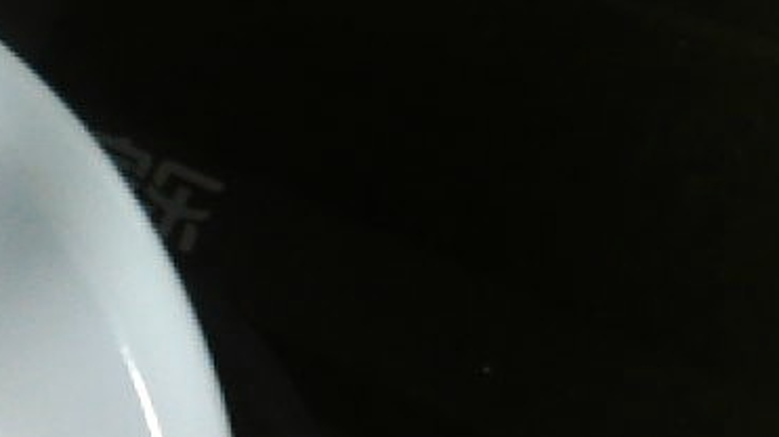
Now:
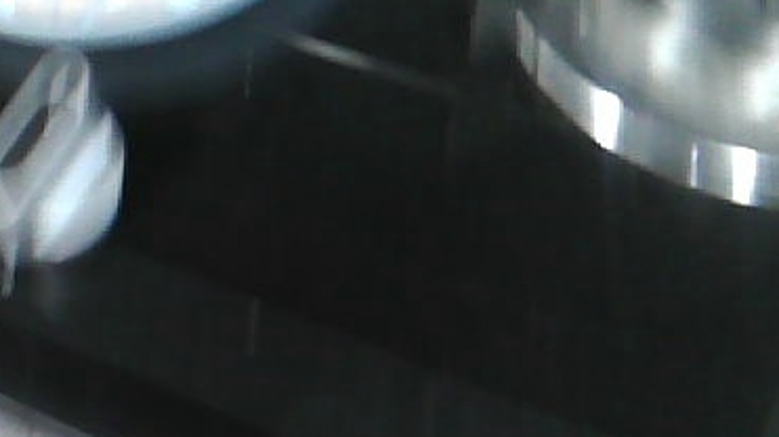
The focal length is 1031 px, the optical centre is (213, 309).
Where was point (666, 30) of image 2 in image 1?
out of view
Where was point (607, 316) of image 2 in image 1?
out of view
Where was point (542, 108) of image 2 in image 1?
out of view
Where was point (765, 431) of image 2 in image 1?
out of view
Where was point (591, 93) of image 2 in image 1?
out of view
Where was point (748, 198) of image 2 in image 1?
out of view
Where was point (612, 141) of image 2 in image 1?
out of view
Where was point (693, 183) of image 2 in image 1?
out of view
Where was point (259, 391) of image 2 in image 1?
out of view
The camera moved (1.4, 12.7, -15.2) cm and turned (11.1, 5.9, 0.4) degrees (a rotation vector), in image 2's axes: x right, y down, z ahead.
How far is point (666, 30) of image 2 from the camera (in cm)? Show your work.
Same point in image 1: out of view, so can't triangulate
Depth by eye ≈ 30.5 cm
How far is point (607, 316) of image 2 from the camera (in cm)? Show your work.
Same point in image 1: out of view, so can't triangulate
Depth by eye ≈ 28.3 cm
